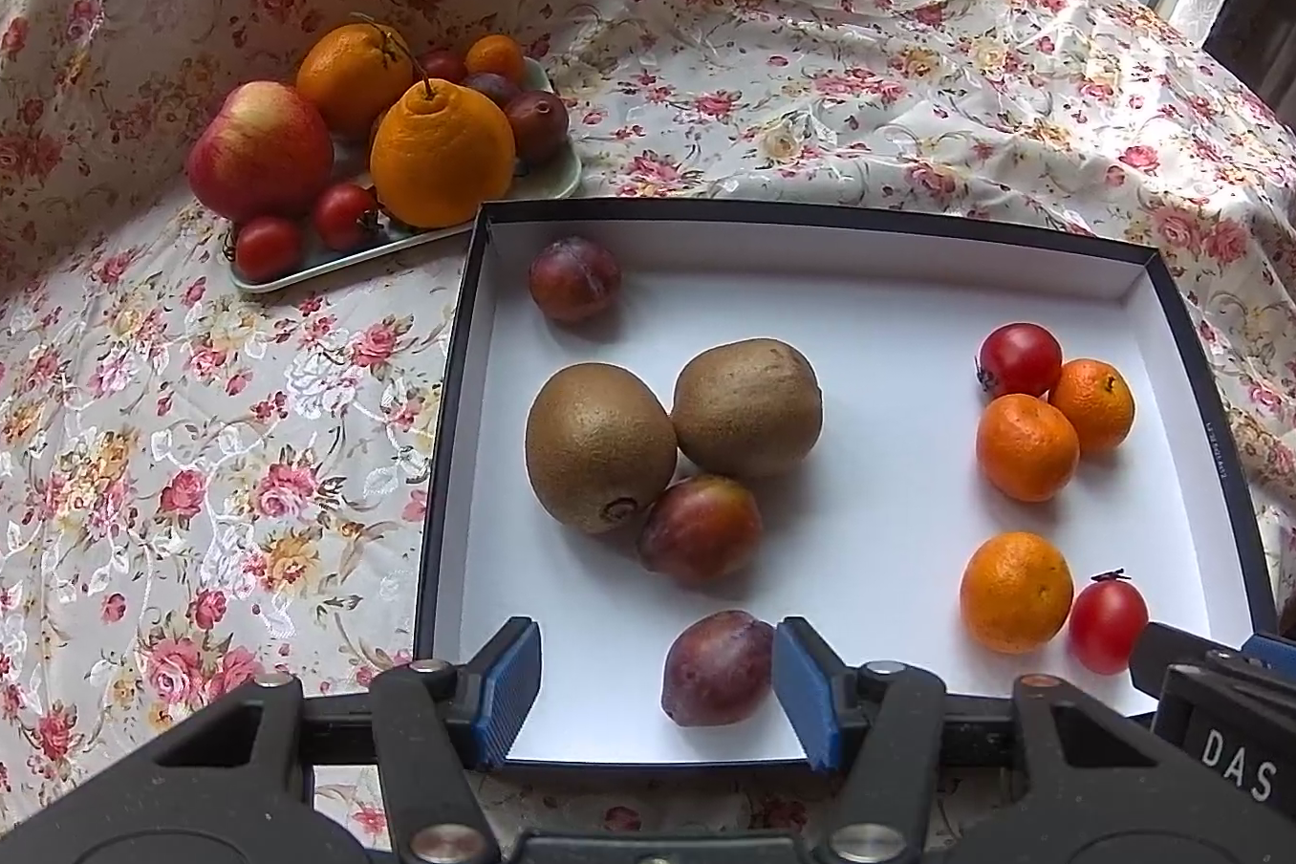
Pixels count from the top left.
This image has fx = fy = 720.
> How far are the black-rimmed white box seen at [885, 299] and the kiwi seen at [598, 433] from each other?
About 16.1 centimetres apart.
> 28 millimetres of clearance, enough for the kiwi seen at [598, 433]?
No.
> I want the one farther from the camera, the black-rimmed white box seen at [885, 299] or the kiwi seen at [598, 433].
Probably the black-rimmed white box.
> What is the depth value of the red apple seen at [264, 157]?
Depth: 27.4 centimetres.
